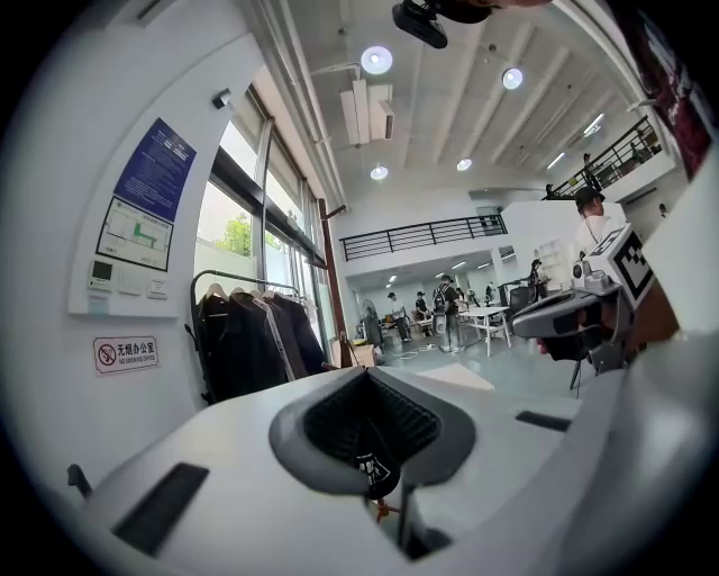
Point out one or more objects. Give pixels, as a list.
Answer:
- backpack (370, 473)

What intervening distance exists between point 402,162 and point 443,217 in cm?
223.0

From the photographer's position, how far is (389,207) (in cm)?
530.3

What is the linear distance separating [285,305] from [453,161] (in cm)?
707.8

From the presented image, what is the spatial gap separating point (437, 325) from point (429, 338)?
139.8 centimetres

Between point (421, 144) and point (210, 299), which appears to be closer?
point (210, 299)

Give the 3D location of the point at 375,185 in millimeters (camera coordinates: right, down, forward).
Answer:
(493, -3465, 5365)

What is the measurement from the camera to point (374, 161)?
4557 mm

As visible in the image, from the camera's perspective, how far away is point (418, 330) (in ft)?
15.37

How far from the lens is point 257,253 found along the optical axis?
1.57 metres

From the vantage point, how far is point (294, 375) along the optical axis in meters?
0.75

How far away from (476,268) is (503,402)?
681.5 cm

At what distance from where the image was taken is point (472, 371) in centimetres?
202.3

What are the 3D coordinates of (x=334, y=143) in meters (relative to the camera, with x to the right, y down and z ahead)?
(-0.696, -3.619, 3.566)

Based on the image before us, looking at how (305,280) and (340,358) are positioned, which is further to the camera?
(305,280)

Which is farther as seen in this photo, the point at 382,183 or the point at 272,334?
the point at 382,183

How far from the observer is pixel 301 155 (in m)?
2.92

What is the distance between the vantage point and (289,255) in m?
2.35
